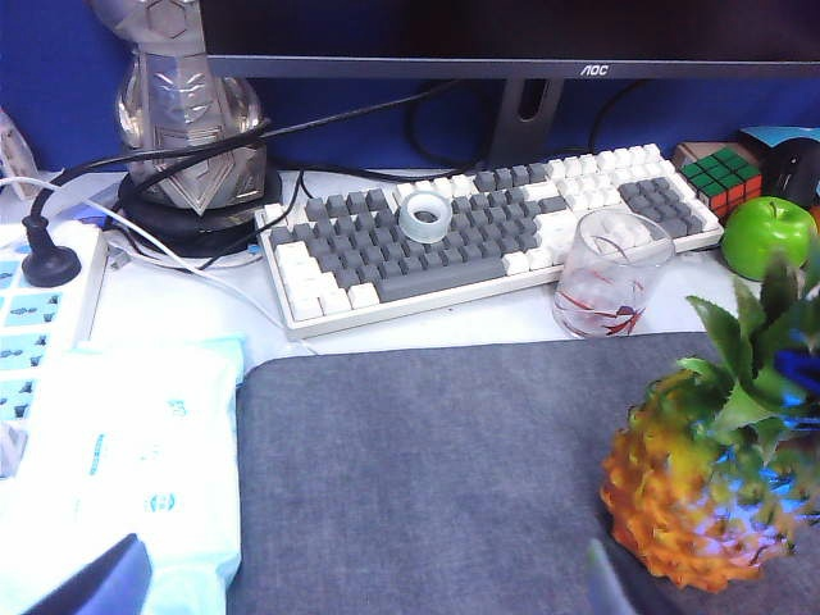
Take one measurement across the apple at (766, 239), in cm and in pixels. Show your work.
Real size ≈ 8.2 cm
Edge pixels: (751, 279), (782, 199)
Size in pixels = √((782 - 751)² + (279 - 199)²) = 86 px
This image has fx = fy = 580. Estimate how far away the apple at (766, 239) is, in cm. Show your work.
Distance from the camera = focal length · real size / size in pixels = 580 · 8.2 / 86 = 55.3 cm
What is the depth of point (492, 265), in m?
0.509
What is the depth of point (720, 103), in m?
0.705
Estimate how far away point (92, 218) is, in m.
0.513
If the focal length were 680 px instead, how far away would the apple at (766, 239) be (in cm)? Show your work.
Distance from the camera = focal length · real size / size in pixels = 680 · 8.2 / 86 = 64.8 cm
